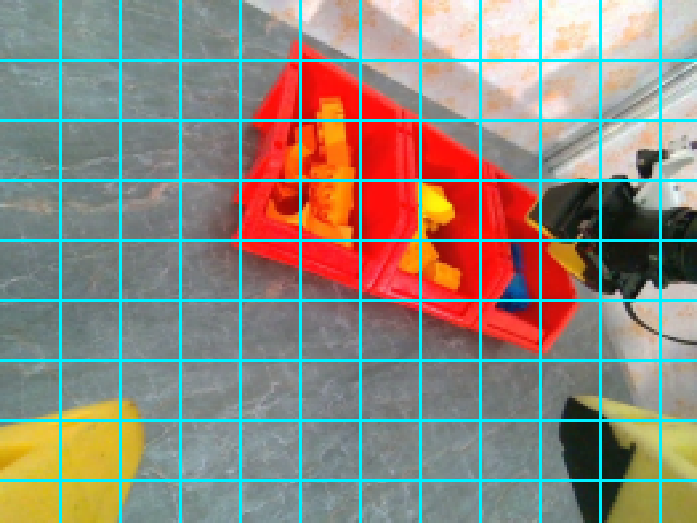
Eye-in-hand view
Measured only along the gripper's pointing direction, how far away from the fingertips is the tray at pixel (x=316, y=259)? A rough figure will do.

0.23 m.

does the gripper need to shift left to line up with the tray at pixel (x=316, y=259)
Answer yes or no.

Yes.

